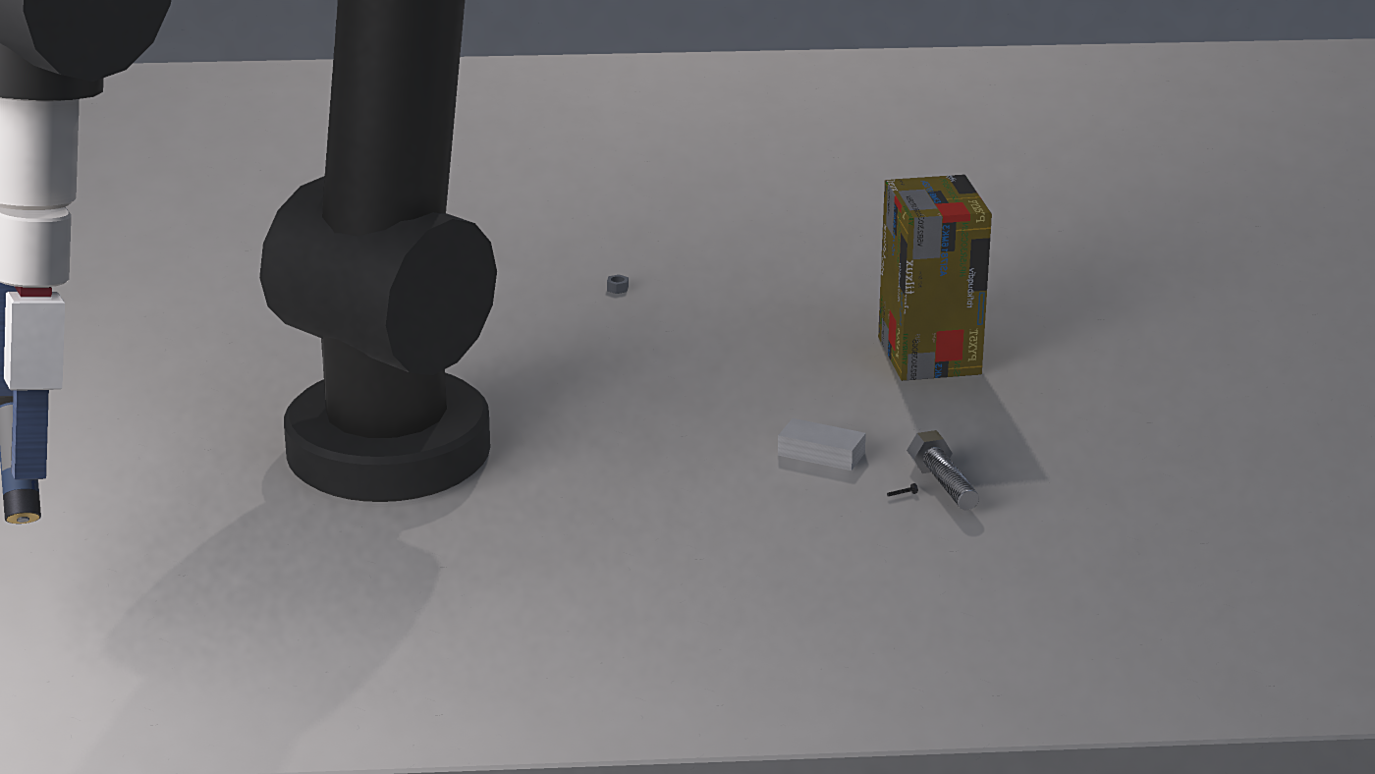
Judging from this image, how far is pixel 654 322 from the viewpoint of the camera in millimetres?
2022

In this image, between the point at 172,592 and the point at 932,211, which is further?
the point at 932,211

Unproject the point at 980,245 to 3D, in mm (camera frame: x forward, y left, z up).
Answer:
(1896, -211, 102)

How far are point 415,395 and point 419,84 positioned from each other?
0.714 ft

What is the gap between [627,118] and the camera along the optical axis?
7.853 feet

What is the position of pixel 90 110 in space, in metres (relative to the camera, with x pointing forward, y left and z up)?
(2.406, 0.546, 0.253)

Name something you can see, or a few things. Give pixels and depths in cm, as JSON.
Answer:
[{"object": "nut", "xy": [617, 284], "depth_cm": 206.3}, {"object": "block", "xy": [821, 444], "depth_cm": 181.9}]

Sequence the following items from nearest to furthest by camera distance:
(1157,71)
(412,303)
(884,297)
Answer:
(412,303), (884,297), (1157,71)

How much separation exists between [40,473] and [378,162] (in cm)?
31.9

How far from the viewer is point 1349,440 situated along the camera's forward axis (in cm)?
185.9

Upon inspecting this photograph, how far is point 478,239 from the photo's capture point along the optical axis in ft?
5.754

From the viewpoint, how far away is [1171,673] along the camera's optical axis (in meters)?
1.598

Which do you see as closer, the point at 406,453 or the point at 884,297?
the point at 406,453

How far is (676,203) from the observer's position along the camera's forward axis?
2.223m

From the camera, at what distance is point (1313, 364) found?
1963mm

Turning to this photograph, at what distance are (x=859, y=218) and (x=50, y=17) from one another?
0.912 metres

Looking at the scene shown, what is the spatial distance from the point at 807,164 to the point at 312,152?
43.6 centimetres

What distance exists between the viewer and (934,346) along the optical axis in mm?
1928
